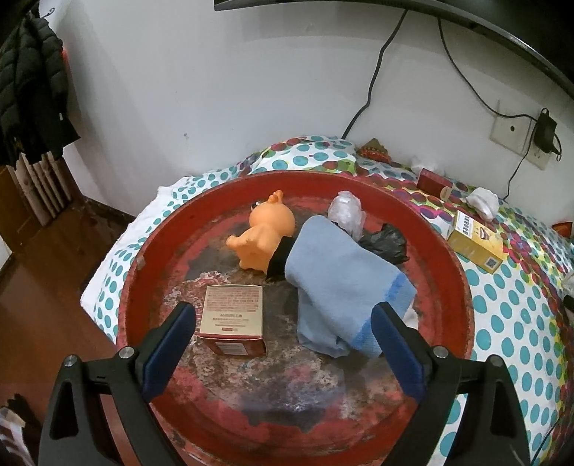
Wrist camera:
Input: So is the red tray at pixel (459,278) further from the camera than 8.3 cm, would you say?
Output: yes
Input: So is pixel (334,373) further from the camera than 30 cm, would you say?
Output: no
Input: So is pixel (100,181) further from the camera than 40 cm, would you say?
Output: yes
